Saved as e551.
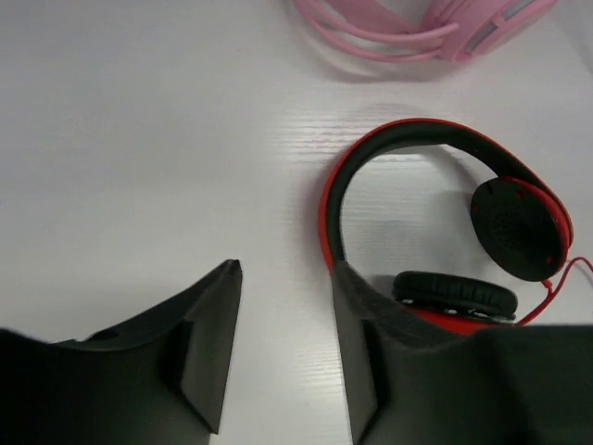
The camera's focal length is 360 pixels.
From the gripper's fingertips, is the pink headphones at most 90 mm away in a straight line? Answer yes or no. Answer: No
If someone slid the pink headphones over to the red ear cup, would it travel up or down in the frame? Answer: down
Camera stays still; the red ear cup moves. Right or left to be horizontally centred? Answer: left
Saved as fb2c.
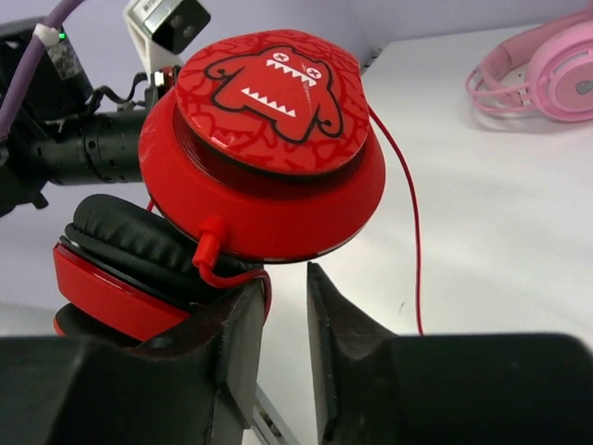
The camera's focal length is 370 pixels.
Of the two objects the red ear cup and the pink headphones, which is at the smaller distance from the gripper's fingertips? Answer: red ear cup
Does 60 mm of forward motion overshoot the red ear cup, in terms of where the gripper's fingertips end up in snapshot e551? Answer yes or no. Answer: No
